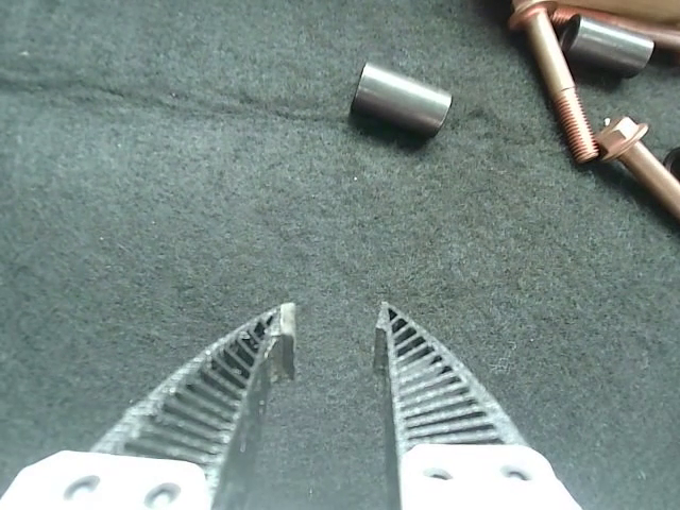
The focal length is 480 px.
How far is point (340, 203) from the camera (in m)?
0.168
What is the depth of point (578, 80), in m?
0.203
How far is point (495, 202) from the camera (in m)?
0.179
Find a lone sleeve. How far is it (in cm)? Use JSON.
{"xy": [403, 98], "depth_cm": 16.8}
